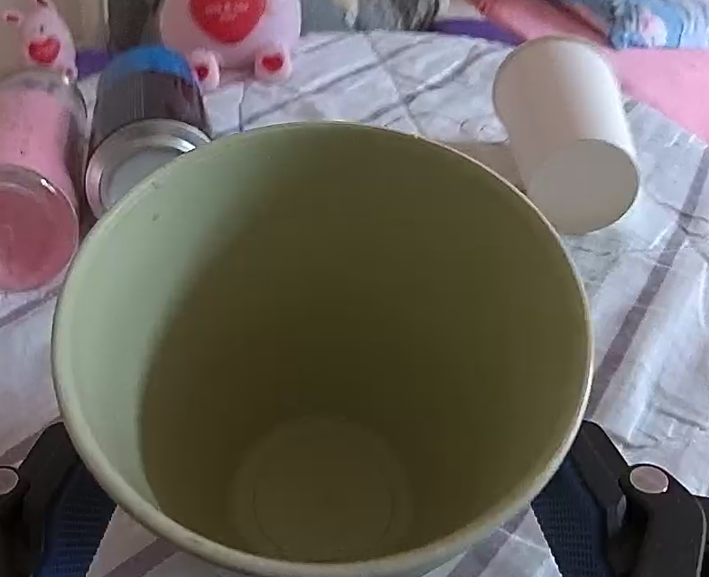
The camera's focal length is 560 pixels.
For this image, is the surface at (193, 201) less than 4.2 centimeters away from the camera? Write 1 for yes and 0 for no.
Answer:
0
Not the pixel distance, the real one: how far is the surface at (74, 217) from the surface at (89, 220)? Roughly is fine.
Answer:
2 centimeters
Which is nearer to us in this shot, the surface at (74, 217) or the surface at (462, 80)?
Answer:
the surface at (74, 217)
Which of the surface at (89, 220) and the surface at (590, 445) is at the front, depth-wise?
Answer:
the surface at (590, 445)
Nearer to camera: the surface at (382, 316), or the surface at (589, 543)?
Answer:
the surface at (589, 543)
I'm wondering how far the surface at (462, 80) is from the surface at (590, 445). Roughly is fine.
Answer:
34 centimeters
